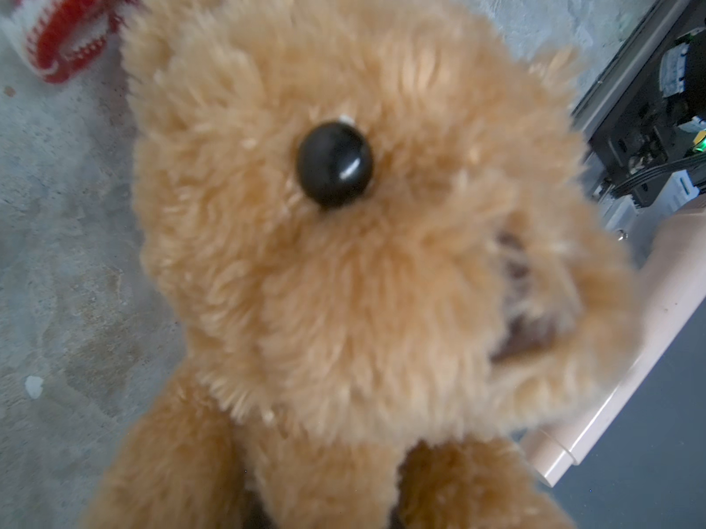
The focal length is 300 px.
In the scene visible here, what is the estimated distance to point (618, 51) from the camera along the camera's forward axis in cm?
26.7

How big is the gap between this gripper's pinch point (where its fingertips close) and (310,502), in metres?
0.04

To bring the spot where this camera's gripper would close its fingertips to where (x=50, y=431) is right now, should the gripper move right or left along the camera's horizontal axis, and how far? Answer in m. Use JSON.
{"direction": "left", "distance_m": 0.124}

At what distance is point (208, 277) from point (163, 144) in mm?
30

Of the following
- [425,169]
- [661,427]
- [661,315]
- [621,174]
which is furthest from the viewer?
[661,427]

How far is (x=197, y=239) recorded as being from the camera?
0.195 feet

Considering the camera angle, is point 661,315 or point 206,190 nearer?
point 206,190

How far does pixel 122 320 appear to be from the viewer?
0.13 metres

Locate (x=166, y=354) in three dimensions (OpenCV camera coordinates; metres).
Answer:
(-0.091, 0.041, 0.133)

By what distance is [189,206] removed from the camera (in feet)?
0.20

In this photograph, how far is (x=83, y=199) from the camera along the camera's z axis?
121 mm

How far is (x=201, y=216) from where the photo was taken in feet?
0.19

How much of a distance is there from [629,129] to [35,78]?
366 mm

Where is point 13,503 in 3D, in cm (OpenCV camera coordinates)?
(-14.9, 9.7, 10.7)

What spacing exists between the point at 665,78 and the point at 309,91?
33.5cm

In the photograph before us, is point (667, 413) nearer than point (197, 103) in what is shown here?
No

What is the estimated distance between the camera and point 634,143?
0.25 meters

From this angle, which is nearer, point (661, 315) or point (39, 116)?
point (39, 116)

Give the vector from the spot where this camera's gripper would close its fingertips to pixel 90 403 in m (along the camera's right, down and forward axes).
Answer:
(-0.109, 0.003, 0.030)

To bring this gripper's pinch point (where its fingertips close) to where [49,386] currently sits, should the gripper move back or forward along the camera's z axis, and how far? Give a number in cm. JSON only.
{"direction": "forward", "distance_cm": 2.4}

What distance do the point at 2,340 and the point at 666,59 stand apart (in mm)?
452

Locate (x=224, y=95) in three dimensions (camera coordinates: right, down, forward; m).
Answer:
(-0.026, -0.031, 0.058)

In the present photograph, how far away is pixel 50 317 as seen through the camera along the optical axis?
0.12 metres

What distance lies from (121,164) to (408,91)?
0.14 meters

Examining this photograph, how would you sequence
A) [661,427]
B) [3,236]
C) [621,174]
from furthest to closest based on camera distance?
[661,427] > [621,174] > [3,236]

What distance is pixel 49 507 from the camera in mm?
112

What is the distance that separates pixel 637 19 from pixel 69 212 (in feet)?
1.36
